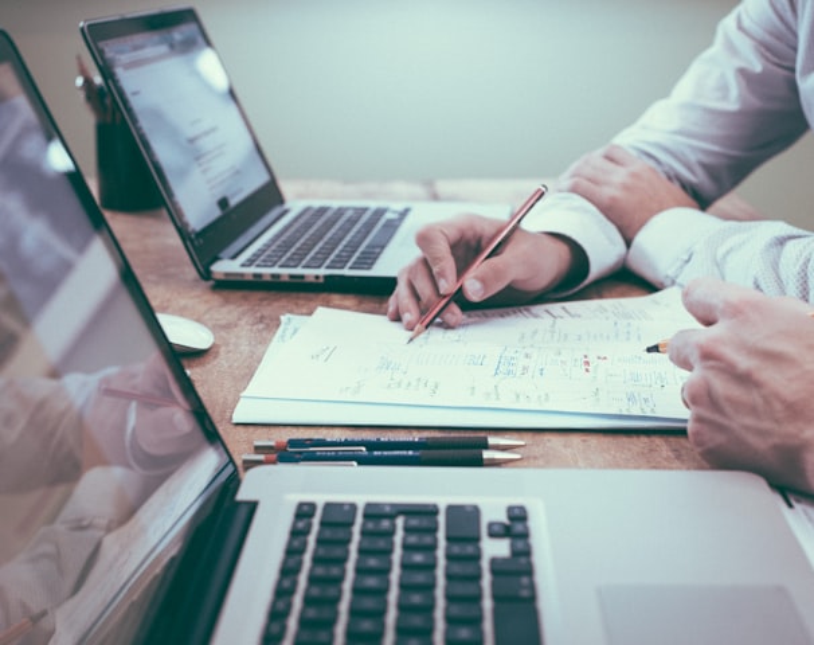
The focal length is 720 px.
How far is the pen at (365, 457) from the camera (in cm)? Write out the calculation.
Edges: (242, 457), (520, 457)
True size across the view ≈ 18.9 cm
Size in the image = 520 − 242 = 278 px
Depth = focal length × true size / size in the image = 720 × 18.9 / 278 = 48.9 cm
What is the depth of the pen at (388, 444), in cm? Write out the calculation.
Edges: (253, 446), (524, 442)
True size across the view ≈ 19.1 cm
Size in the image = √((524 − 253)² + (446 − 442)²) = 271 px
Depth = focal length × true size / size in the image = 720 × 19.1 / 271 = 50.7 cm
